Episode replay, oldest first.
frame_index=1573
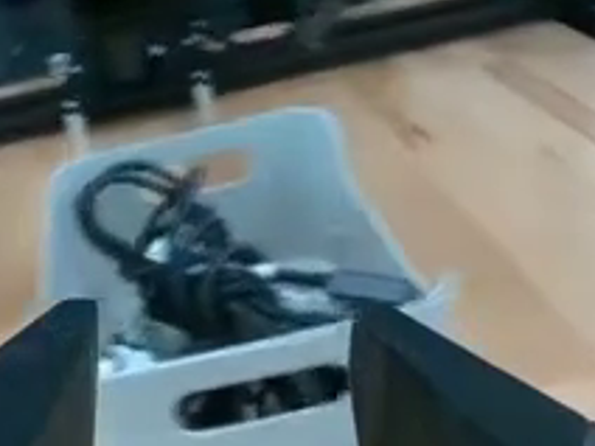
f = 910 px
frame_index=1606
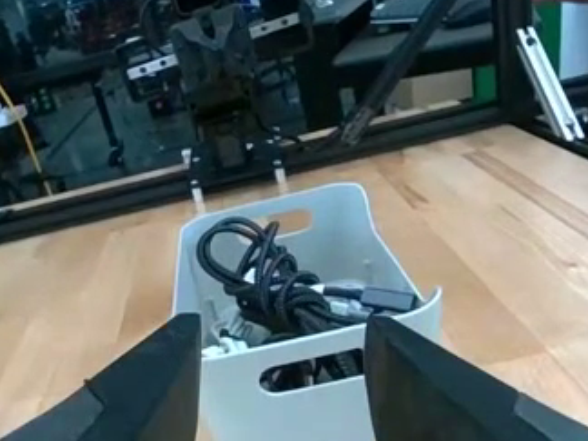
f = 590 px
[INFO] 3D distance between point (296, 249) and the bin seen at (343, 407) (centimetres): 18.9
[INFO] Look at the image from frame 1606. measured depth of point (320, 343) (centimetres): 28.3
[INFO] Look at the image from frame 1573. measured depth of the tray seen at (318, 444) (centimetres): 31.2
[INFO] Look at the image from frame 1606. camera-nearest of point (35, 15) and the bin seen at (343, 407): bin seen at (343, 407)
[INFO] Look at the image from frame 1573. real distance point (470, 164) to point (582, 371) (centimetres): 21.0
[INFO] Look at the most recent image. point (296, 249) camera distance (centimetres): 47.8
